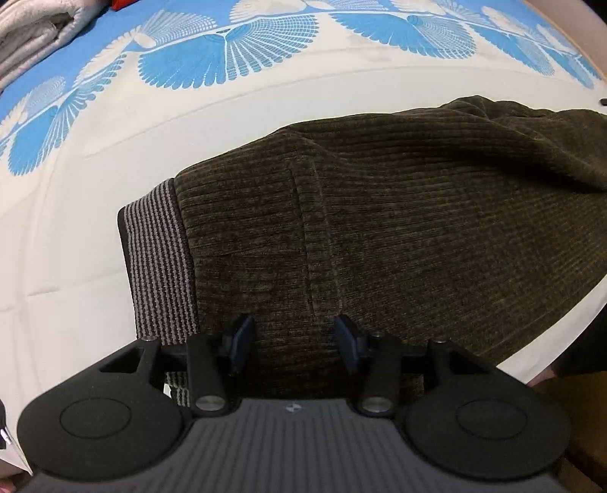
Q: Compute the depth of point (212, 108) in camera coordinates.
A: Maybe 26.3 centimeters.
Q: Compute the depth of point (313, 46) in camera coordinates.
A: Maybe 30.2 centimeters.
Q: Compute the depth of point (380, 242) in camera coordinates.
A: Maybe 17.8 centimeters.
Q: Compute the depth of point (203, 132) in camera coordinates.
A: Maybe 25.1 centimeters.
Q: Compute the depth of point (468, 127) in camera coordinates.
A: Maybe 18.2 centimeters.
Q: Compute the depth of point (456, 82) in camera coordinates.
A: Maybe 28.3 centimeters.
